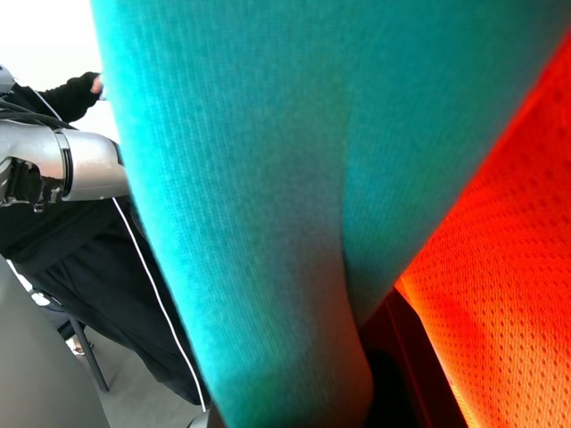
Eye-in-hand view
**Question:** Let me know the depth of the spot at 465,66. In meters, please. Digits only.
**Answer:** 0.050

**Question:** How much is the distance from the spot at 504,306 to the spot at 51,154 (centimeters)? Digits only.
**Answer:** 34.4

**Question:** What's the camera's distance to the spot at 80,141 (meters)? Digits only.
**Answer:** 0.328

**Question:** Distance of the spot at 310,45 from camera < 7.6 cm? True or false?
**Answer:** true

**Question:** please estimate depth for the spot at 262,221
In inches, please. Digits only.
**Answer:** 2.0

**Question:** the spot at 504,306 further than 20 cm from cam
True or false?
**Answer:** false

